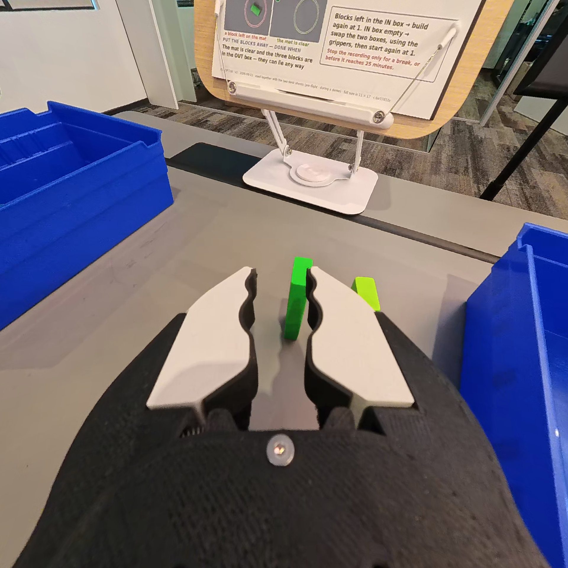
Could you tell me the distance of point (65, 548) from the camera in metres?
0.04

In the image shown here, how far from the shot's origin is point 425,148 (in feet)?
7.70

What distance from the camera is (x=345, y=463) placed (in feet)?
0.16

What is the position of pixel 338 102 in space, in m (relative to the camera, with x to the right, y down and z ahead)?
(0.063, -0.211, 0.277)

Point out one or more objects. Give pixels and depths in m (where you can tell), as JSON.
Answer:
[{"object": "printed sheet", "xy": [322, 46], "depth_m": 0.267}, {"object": "white stand", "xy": [310, 181], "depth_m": 0.426}, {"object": "grey bench", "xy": [153, 292], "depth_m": 0.274}, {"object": "lime green block", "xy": [365, 292]}, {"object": "bright green block", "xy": [296, 299], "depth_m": 0.189}]

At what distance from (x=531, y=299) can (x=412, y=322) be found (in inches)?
4.25

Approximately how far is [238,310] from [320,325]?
1.30 inches

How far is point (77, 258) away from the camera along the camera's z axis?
27.7 centimetres

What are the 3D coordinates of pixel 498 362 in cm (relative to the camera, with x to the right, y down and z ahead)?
(15.9, 5.8, 17.7)

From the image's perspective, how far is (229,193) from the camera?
0.41 metres

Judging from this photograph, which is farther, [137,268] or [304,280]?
[137,268]

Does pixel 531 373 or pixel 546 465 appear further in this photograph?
pixel 531 373

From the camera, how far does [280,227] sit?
1.169 ft

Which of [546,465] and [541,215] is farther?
[541,215]

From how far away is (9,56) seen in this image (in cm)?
178.4

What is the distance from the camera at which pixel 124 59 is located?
2466 mm

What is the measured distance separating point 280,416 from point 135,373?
0.16 m

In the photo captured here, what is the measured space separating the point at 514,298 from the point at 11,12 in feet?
10.90
